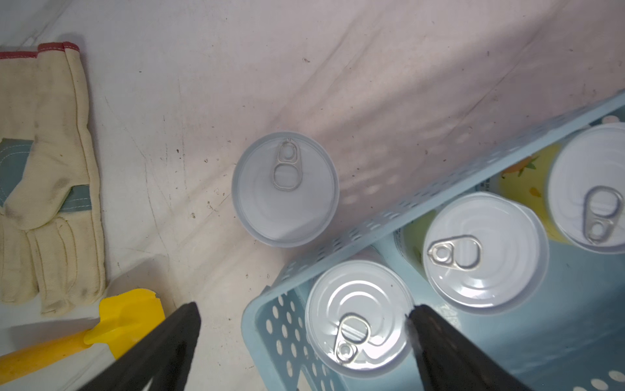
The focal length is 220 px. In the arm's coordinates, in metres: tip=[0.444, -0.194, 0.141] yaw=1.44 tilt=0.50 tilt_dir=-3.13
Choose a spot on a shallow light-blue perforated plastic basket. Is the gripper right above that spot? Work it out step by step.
Shallow light-blue perforated plastic basket: pixel (556, 341)
Going straight down, the gripper lands at: (312, 285)
Gap right in the picture: about 0.215 m
Gap up in the picture: about -0.073 m
Picture right, in the arm's axes = (cos(yaw), sin(yaw)) = (cos(1.44), sin(1.44)) = (0.130, 0.991)
Picture up, in the arm's axes = (-sin(yaw), cos(yaw)) = (-0.991, 0.130)
Move = gap right * picture right + gap up * picture up = 0.215 * (0.130, 0.991) + (-0.073) * (-0.991, 0.130) = (0.100, 0.204) m
New position = tip + move = (0.444, -0.194) + (0.100, 0.204) = (0.544, 0.010) m
Distance to move = sqrt(0.100^2 + 0.204^2) = 0.227 m
Lined up (within 0.02 m)? 0.227 >= 0.02, so no
